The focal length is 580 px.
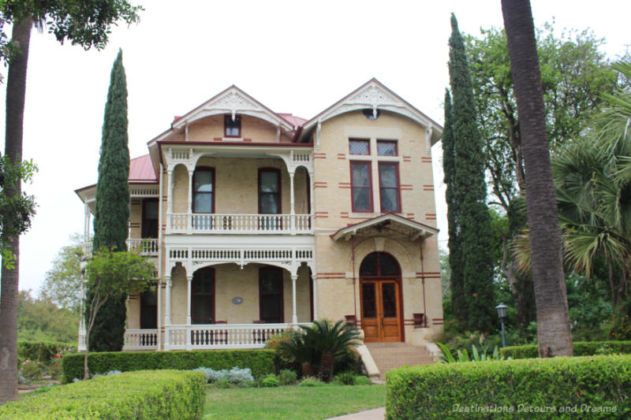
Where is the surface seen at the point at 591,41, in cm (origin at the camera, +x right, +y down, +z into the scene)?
(1356, -830, 2875)

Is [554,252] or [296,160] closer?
[554,252]

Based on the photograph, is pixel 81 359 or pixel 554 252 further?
pixel 81 359

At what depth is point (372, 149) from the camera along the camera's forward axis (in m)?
22.9

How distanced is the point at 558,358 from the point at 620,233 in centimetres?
607

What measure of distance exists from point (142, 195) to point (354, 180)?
8.84 meters

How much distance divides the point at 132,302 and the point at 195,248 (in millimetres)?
4622

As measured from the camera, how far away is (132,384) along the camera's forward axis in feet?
23.6

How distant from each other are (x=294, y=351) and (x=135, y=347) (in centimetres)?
703

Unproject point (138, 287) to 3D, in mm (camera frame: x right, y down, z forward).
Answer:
(-5926, 2587, 19562)

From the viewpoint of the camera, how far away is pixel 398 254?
874 inches

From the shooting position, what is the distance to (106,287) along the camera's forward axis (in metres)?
18.5

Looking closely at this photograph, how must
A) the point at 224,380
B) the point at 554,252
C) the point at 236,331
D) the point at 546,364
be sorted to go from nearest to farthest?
1. the point at 546,364
2. the point at 554,252
3. the point at 224,380
4. the point at 236,331

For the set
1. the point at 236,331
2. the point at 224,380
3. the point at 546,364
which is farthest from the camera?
the point at 236,331

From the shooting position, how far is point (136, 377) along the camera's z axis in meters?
8.20

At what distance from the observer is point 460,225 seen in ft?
68.8

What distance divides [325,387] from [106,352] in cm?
757

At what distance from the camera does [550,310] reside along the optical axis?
9055 mm

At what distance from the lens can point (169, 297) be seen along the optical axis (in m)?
20.6

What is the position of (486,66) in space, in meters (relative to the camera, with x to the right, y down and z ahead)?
(8.60, -7.23, 29.44)

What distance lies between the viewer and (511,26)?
10.2m

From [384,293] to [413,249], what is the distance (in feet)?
6.64

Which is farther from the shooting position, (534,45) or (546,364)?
(534,45)
